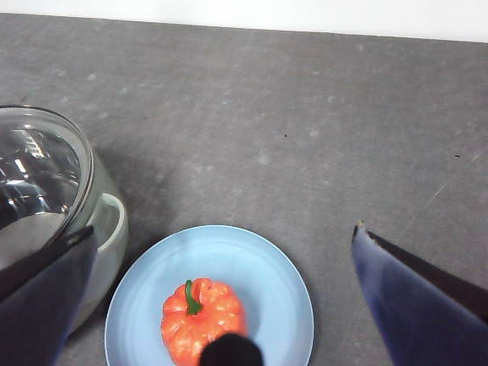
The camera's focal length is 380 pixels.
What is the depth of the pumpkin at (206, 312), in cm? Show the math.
Physical span ≈ 7.4 cm
Edge pixels: (163, 342), (235, 294)
Span in the image = √((235 − 163)² + (342 − 294)²) = 87 px
Distance = focal length × physical span / span in the image = 380 × 7.4 / 87 = 32.3 cm
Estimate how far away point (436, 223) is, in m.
0.439
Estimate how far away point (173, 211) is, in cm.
48.3
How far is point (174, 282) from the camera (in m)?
0.417
